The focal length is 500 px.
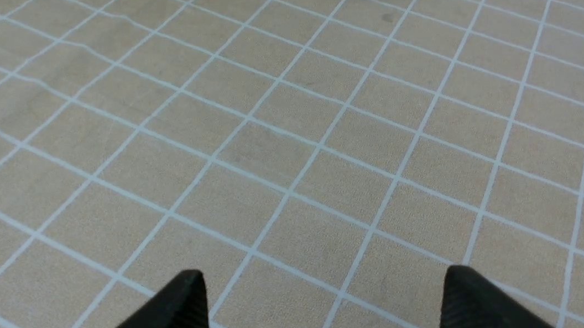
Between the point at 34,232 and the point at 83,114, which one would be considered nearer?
the point at 34,232

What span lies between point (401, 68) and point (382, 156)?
0.268 ft

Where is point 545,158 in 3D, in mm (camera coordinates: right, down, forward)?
(150, -3, 293)

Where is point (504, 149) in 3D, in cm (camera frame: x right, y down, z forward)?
(12.7, -0.9, 29.6)

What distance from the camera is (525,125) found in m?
0.309

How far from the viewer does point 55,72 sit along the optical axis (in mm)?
318

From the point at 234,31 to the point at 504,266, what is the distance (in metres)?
0.232

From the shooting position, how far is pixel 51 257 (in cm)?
23.8

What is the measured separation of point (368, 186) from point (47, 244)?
0.163m

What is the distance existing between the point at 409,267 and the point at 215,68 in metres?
0.177

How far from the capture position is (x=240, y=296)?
0.230 meters

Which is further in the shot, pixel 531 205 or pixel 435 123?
pixel 435 123

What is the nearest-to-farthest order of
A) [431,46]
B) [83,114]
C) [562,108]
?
1. [83,114]
2. [562,108]
3. [431,46]

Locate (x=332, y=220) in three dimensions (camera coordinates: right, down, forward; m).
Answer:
(0.021, 0.029, 0.258)

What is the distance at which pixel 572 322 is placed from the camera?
22.8 cm

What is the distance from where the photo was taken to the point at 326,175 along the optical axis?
0.277 meters

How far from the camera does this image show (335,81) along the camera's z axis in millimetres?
327

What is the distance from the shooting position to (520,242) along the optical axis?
25.5 cm

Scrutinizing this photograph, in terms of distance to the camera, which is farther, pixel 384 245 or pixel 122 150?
pixel 122 150

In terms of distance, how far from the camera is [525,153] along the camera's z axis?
0.294 meters

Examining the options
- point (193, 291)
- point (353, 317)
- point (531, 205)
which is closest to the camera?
point (193, 291)

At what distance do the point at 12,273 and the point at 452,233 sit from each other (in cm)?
21.1

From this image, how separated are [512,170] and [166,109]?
8.11 inches
